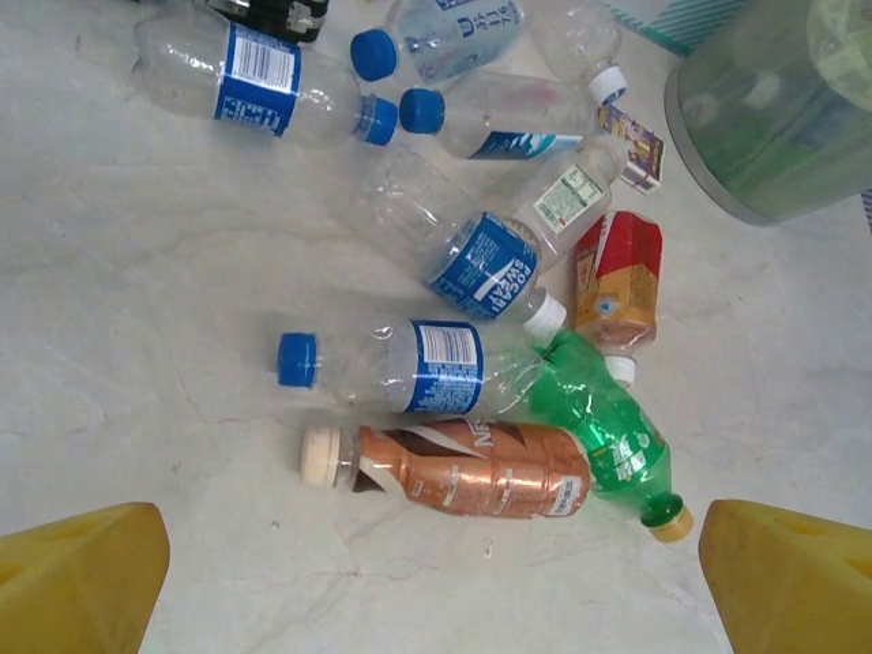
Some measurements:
Prompt: If the blue-capped bottle seen at (205, 67) started tipping sideways toward the brown bottle seen at (458, 466), which side of the blue-capped bottle seen at (205, 67), right or left as the camera sees it, would need a brace?
[1] right [2] left
Response: 1

Prompt: Would moving the brown bottle seen at (458, 466) rightward in the camera view bring it horizontally closer to the white cap seen at (319, 455)?
[1] no [2] yes
Response: 1

Prompt: If you ran np.fliplr on the photo, which side would the blue-capped bottle seen at (205, 67) appear on, left or right?
[1] left [2] right
Response: 2

Prompt: Would nudging the camera rightward bring the green bottle seen at (577, 395) closer to the middle of the view?
[1] no [2] yes
Response: 2

Prompt: Should a planner that only sees the left half of the picture be able to grasp the green bottle seen at (577, 395)?
[1] no [2] yes
Response: 1

